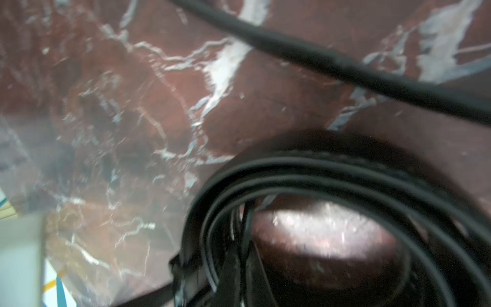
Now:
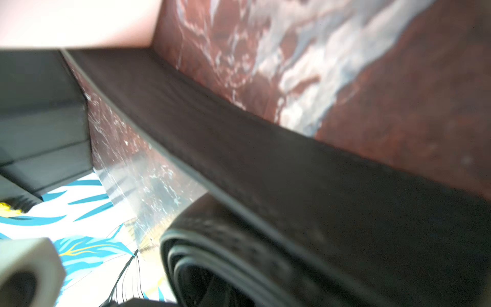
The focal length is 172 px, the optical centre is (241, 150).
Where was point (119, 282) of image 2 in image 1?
out of view
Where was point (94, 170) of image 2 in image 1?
out of view
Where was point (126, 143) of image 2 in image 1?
[44, 51]
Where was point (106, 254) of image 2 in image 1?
out of view
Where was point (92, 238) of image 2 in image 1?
out of view
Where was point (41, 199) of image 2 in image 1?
out of view
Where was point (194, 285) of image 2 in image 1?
moved
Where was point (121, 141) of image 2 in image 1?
[34, 50]
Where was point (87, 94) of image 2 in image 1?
out of view
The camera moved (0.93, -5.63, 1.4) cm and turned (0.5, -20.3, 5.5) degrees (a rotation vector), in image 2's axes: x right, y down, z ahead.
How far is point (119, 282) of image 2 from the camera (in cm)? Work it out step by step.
Match in image 1: out of view, so can't triangulate
Depth by eye ≈ 49.2 cm
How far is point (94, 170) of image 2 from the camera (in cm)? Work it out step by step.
Match in image 1: out of view, so can't triangulate
Depth by eye ≈ 44.0 cm
